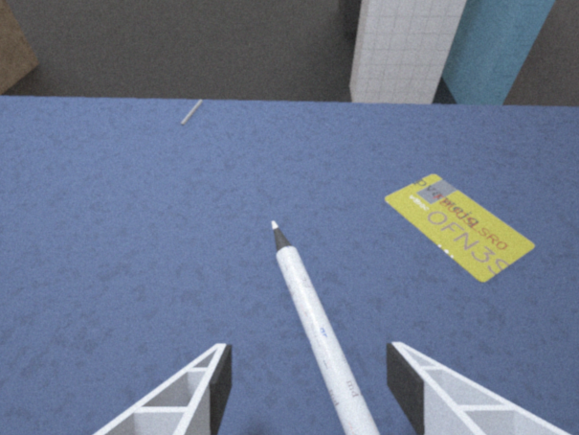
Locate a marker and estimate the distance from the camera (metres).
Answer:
[326,349], 0.167 metres

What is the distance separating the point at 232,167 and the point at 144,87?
5.348 feet

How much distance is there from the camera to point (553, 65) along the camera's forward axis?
5.918ft

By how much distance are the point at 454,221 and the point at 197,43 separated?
216.0cm

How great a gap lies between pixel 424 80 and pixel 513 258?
139.8 cm

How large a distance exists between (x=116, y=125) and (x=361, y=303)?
280 mm

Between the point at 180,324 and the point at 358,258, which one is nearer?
the point at 180,324

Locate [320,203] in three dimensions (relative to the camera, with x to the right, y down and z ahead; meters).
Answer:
(0.023, -0.010, 0.254)

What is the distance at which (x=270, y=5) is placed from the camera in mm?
2489

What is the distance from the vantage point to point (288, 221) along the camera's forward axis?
0.792ft

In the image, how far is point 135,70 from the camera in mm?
1776

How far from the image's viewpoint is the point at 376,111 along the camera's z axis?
341 millimetres

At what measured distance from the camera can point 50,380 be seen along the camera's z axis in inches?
6.62

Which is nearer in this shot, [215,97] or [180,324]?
[180,324]

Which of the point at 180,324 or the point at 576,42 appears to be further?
the point at 576,42

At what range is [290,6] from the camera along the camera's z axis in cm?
247.2

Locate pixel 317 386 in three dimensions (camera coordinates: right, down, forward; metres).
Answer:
(0.014, 0.083, 0.168)

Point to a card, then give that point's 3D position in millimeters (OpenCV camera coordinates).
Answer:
(459, 226), at (117, 6, 238)

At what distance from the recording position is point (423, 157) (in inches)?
11.47
